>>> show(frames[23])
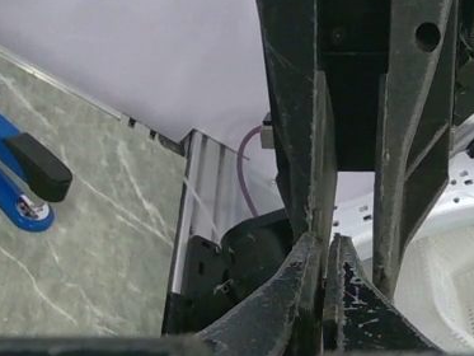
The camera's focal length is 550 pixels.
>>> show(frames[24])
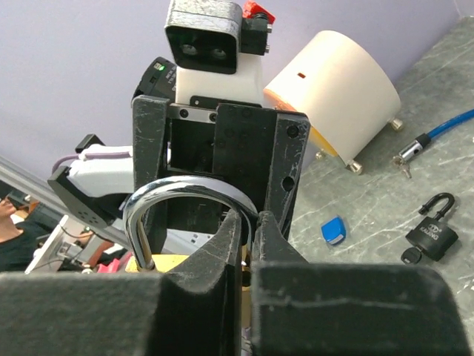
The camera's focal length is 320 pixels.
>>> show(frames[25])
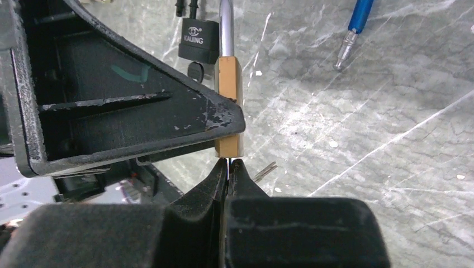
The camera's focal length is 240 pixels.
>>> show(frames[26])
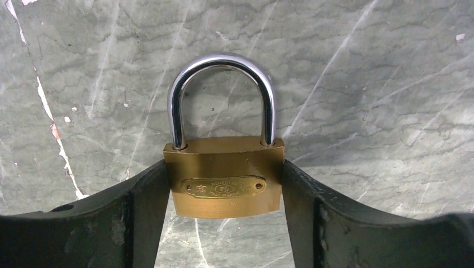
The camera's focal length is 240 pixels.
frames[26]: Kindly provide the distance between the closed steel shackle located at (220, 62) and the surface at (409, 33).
93 millimeters
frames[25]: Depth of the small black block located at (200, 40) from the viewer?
284 millimeters
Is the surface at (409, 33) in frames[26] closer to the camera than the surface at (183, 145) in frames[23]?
yes
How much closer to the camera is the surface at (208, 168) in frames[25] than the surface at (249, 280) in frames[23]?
111 millimeters
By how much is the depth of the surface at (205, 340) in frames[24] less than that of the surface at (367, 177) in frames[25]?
175 millimeters
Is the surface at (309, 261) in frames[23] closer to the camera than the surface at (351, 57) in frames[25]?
yes
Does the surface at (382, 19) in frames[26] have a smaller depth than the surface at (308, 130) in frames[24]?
yes
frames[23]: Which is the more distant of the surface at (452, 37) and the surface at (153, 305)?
the surface at (153, 305)
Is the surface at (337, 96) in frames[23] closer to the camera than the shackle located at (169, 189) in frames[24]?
no
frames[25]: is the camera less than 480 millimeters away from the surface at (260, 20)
yes
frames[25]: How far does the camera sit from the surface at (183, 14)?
325 millimeters
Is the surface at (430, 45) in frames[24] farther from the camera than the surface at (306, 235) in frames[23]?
yes
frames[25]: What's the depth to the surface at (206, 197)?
85 millimeters
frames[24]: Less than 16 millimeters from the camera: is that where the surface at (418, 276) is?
no
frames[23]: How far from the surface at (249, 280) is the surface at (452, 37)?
344 millimeters
